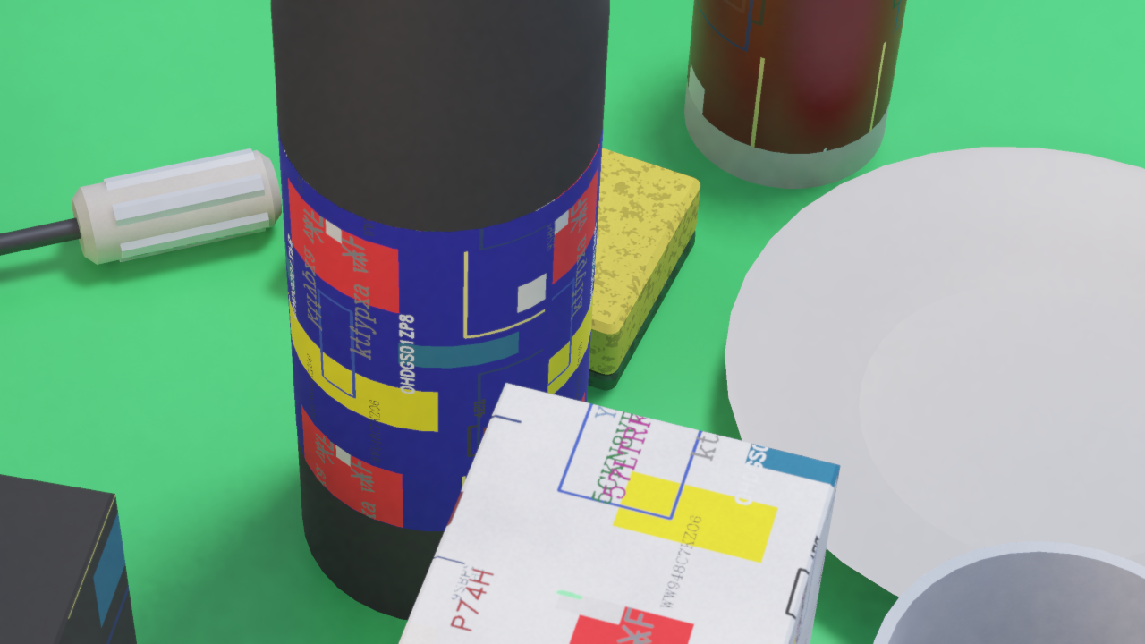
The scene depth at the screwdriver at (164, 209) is 79.4cm.
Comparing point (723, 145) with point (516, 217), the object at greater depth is point (723, 145).
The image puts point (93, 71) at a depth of 86.4cm.
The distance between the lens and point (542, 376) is 66.7cm.
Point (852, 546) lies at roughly 72.3cm from the camera.
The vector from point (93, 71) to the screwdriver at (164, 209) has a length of 9.0cm.
